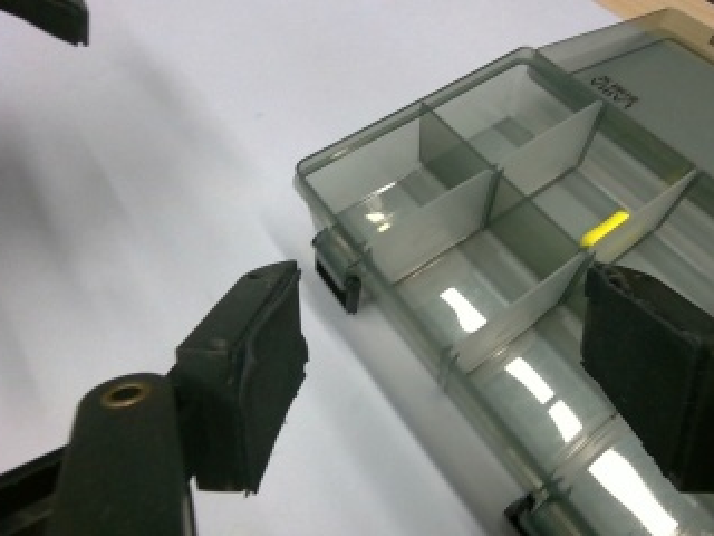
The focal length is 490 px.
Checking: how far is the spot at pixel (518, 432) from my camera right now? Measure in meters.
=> 0.175
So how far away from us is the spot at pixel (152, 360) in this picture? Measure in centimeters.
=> 20.3
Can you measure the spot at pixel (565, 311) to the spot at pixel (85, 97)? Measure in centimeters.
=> 28.0
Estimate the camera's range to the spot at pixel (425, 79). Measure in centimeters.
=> 27.7
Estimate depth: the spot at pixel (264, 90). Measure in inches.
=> 11.1
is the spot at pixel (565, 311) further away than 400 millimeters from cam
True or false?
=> False.
